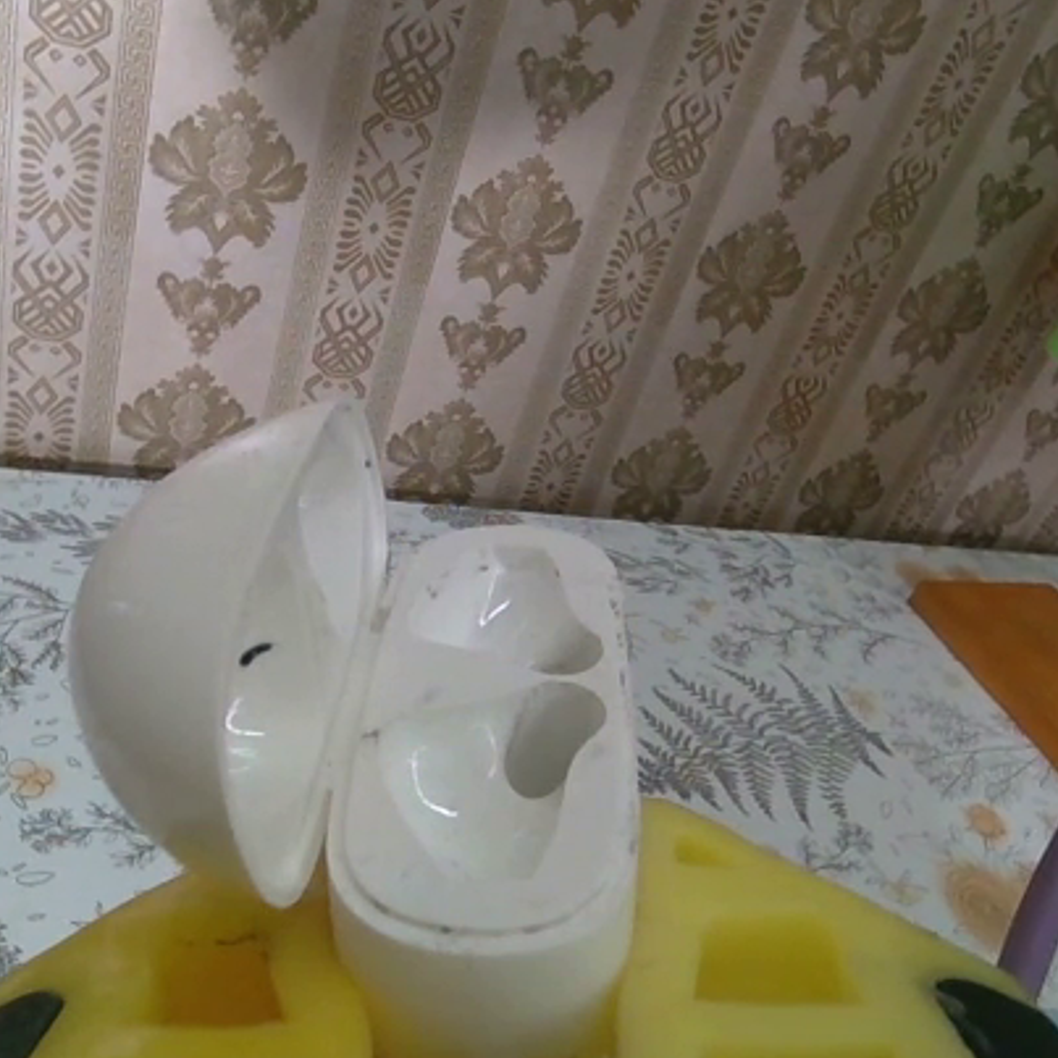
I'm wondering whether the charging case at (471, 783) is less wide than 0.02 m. no
